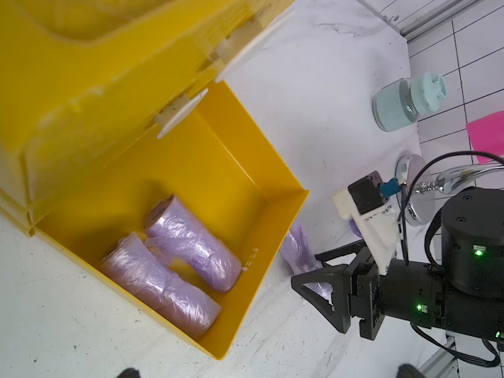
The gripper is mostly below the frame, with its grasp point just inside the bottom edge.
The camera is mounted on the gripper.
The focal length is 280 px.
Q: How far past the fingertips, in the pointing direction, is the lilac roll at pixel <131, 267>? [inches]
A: around 5in
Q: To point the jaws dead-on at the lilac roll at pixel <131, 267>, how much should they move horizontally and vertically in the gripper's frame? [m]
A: 0.10m left / 0.04m down
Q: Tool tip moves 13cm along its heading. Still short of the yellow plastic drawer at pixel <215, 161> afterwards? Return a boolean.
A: true
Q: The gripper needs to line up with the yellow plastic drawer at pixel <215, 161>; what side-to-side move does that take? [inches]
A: 2in left
